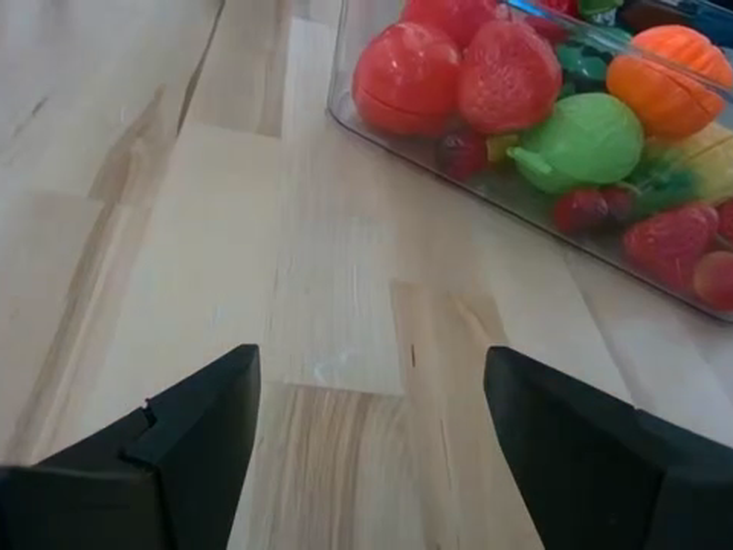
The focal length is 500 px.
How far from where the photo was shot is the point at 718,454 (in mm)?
64

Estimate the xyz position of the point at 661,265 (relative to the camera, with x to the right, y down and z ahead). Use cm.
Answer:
(13.2, -0.4, 23.1)

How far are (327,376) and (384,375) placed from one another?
1.9cm

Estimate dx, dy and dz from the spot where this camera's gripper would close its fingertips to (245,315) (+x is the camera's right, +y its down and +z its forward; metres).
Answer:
(-0.040, -0.007, 0.045)

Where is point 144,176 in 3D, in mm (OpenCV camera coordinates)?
(-85, -38, 183)

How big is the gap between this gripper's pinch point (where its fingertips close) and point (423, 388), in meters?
0.052

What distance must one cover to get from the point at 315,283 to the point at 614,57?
7.01 inches

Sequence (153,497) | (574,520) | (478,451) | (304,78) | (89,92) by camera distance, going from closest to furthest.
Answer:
1. (153,497)
2. (574,520)
3. (478,451)
4. (89,92)
5. (304,78)

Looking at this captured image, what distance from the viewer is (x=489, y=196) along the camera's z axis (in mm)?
243

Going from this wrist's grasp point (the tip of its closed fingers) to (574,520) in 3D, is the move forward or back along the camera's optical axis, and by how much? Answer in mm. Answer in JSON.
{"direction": "back", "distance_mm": 33}

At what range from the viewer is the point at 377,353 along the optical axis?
0.161 metres

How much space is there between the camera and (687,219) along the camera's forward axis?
8.96 inches

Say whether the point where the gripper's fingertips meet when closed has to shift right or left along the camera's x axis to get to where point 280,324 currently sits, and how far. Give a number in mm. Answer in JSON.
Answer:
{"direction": "left", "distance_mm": 29}

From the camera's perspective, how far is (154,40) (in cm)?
25.7

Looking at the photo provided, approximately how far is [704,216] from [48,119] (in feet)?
0.933

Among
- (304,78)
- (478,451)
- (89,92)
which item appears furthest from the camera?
(304,78)

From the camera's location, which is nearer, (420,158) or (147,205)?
(147,205)

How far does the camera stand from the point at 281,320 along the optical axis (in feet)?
0.518

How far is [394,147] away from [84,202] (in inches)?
5.63

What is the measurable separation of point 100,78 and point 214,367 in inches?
7.59

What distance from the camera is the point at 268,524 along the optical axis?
115 mm

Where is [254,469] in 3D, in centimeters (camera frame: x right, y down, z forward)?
(-2.9, 4.9, 12.3)

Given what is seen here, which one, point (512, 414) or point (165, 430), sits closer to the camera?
point (165, 430)

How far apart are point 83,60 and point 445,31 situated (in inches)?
6.80

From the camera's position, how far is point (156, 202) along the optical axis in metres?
0.176

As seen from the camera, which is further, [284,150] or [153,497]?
[284,150]

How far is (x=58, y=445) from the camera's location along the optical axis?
0.112 m
